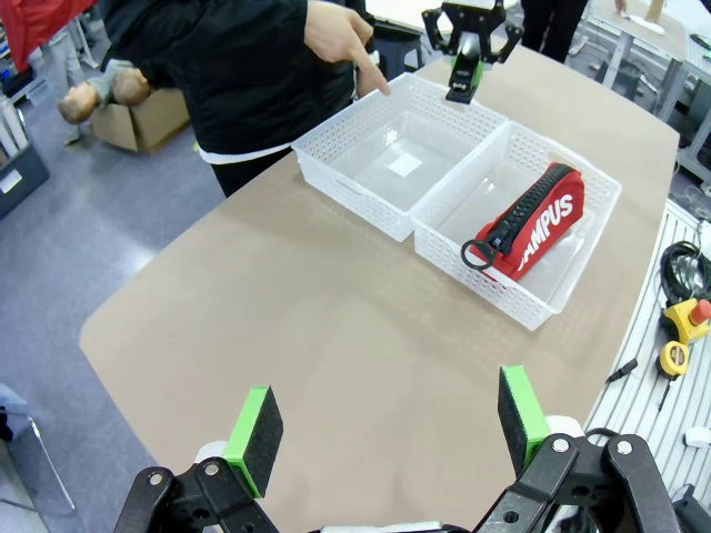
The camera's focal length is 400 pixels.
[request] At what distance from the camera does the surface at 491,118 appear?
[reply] 61.7 centimetres.
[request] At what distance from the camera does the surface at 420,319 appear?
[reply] 49.5 centimetres.
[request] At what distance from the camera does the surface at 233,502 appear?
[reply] 8.4 centimetres.
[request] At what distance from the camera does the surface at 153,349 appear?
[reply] 47.4 centimetres.
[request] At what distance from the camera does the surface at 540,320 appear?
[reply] 44.6 centimetres.
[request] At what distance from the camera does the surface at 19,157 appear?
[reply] 184.6 centimetres.
